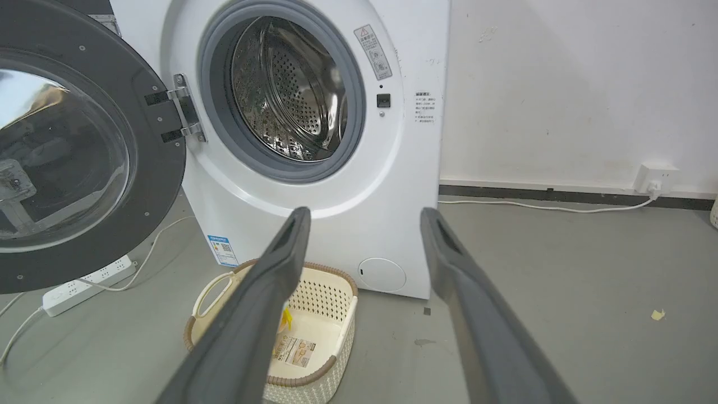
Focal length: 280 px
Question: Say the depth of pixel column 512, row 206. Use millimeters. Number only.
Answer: 995

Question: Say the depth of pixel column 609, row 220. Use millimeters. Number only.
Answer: 867

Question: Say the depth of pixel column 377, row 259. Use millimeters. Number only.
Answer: 619

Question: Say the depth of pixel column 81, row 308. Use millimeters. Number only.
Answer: 752

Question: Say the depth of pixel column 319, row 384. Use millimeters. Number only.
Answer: 427

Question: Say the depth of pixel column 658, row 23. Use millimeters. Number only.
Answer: 666

